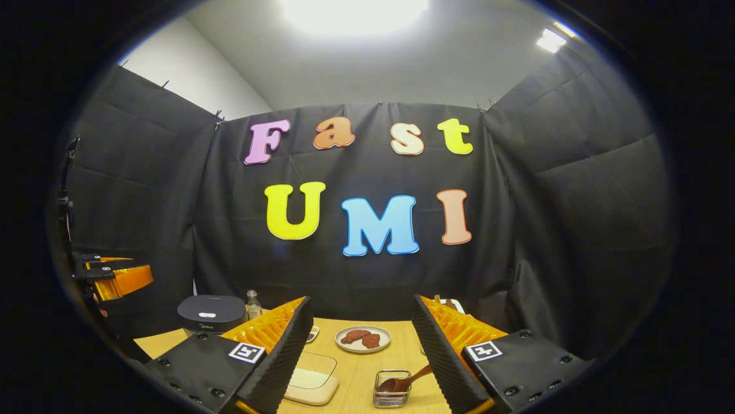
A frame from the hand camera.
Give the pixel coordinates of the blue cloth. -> This image doesn't seem to have a blue cloth in it.
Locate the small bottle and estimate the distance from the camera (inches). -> [253, 303], 24.2 inches
